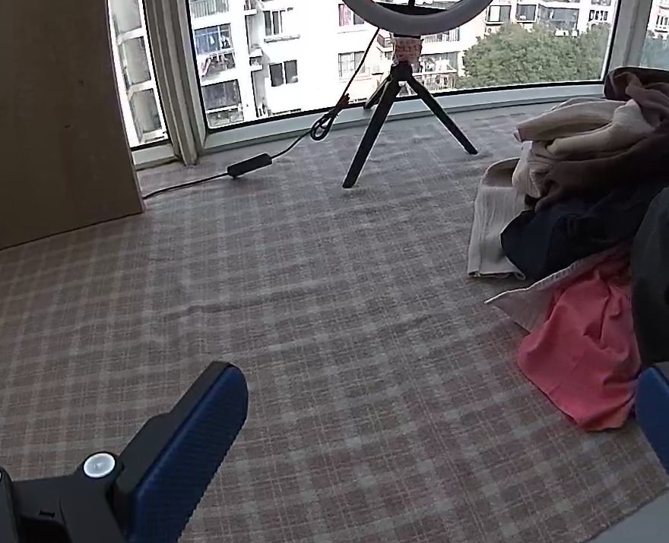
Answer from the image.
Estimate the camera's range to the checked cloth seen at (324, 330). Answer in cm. 50.0
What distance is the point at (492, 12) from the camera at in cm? 80.3
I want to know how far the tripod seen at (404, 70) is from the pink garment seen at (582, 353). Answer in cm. 49.3
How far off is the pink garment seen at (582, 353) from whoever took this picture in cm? 37.7
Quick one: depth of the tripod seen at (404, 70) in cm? 66.0
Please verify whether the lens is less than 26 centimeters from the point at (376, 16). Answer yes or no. no
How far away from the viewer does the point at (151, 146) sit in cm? 82.8
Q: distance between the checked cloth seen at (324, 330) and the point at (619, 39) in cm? 100.1
